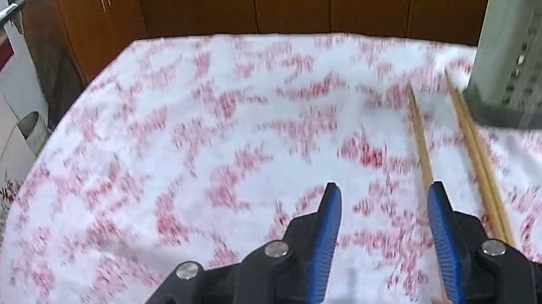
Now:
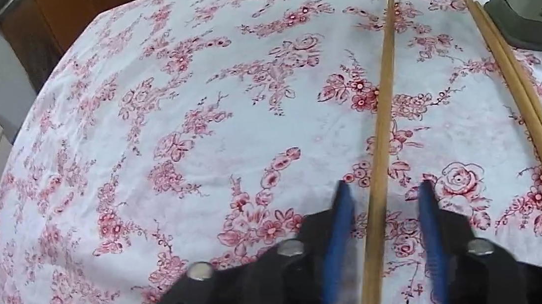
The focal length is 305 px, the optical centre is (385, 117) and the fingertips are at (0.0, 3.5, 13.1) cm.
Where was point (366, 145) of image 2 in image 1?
[368, 189]
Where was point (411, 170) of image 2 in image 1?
[396, 207]
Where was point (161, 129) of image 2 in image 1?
[215, 161]
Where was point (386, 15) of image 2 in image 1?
[388, 96]
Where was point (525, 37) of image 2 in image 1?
[490, 118]
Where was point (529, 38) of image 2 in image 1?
[493, 118]
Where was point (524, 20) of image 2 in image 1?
[489, 105]
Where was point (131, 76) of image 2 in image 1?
[181, 112]
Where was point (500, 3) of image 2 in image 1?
[473, 91]
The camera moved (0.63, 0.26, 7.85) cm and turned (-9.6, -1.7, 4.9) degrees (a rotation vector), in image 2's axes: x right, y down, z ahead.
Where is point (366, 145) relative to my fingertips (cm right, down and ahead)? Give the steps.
Same point in image 1: (368, 189)
Lens distortion: small
Without the rotation = (368, 189) rotated by (9.6, 1.7, -4.9) degrees = (381, 137)
Shift in x = 381 - 366 = 15 px
Pixels from centre = 381 - 385 = -4 px
Depth = (focal length · move right - pixels from centre · move ahead) / shift = (305 · 0.63 - (-4) · 7.85) / 15 = (192.15 - (-31.4)) / 15 = 223.55 / 15 = 14.9 cm
Right of the camera = (x - centre x) · depth / focal length = (366 - 385) · 14.9 / 305 = -0.9 cm
Down from the camera = (y - centre y) · depth / focal length = (145 - 117) · 14.9 / 305 = 1.4 cm
From the fingertips = (right, down, depth) - fingertips = (-0.9, 1.4, 14.9) - (0.0, 3.5, 13.1) = (-0.9, -2.1, 1.8) cm
Between the fingers? no
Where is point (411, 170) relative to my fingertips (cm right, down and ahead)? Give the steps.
Same point in image 1: (396, 207)
Lens distortion: too large to triangulate
Depth ≈ 13.8 cm
Right of the camera = (x - centre x) · depth / focal length = (411 - 385) · 13.8 / 305 = 1.2 cm
Down from the camera = (y - centre y) · depth / focal length = (170 - 117) · 13.8 / 305 = 2.4 cm
From the fingertips = (right, down, depth) - fingertips = (1.2, 2.4, 13.8) - (0.0, 3.5, 13.1) = (1.2, -1.1, 0.7) cm
Between the fingers? maybe
